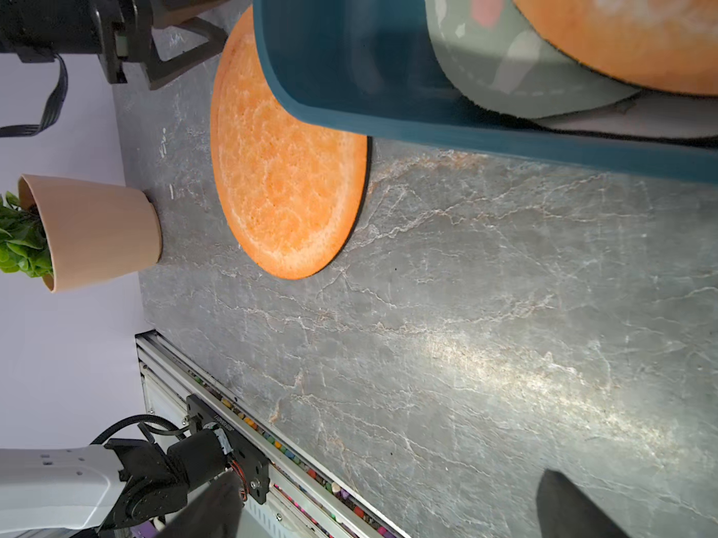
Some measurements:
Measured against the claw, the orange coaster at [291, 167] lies left.
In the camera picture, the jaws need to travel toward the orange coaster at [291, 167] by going up.
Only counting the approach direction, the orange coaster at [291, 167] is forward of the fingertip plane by 236 millimeters.
